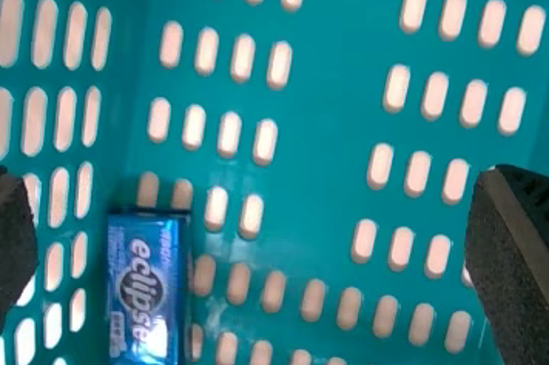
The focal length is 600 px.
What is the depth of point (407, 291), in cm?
29.4
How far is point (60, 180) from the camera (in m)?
0.251
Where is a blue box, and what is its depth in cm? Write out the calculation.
Pixel: (147, 293)
Opposite edges: (106, 290), (182, 292)
Size in the image = √((182 - 106)² + (292 - 290)²) = 76 px
True size ≈ 3.7 cm
Depth = focal length · true size / size in the image = 600 · 3.7 / 76 = 29.2 cm
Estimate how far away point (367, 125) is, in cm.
28.7
